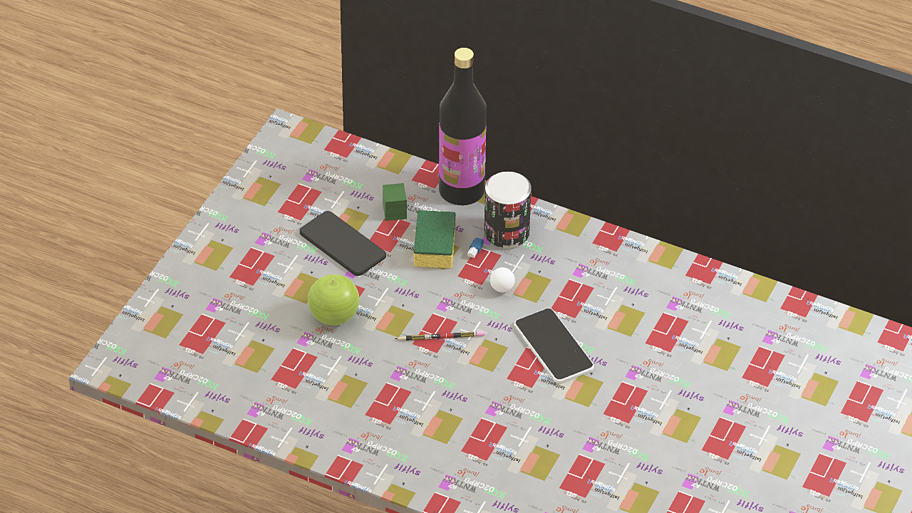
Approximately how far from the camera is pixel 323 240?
4779 mm

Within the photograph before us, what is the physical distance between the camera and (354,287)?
4.636 metres

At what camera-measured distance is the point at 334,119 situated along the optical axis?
610.6cm

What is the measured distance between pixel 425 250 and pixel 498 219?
12.8 cm

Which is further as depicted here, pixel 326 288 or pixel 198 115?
pixel 198 115

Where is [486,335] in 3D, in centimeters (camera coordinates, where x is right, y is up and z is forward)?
(4.8, -12.5, 464.8)

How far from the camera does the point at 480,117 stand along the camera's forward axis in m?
4.724

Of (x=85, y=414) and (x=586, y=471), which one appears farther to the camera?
(x=85, y=414)

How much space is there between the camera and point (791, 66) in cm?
477.2

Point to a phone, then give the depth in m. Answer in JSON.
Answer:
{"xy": [553, 345], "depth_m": 4.623}

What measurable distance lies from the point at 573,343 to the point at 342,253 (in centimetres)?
41.6

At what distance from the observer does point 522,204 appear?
185.58 inches

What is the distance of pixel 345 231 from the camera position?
4792mm

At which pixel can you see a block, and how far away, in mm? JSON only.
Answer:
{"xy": [394, 201], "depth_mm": 4793}

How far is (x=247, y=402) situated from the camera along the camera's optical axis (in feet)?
14.915

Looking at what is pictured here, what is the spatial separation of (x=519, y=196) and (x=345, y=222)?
302 millimetres

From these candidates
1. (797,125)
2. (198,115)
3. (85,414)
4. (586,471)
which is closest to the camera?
(586,471)

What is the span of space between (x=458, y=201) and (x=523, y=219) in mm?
149

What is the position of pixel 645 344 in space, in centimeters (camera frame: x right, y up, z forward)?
(29.8, -13.9, 463.9)
